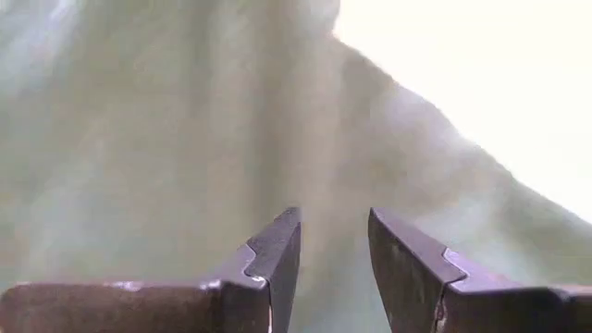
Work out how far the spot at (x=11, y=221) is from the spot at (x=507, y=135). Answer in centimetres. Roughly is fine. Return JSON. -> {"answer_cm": 29}
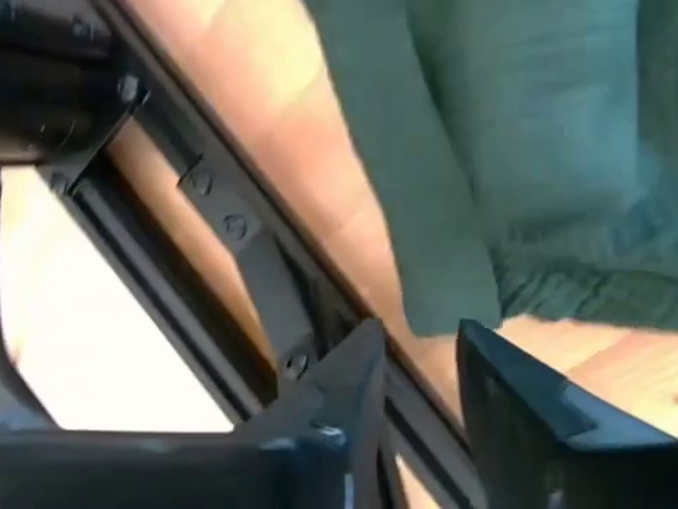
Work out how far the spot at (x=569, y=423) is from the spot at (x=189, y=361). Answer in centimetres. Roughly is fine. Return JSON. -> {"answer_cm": 17}
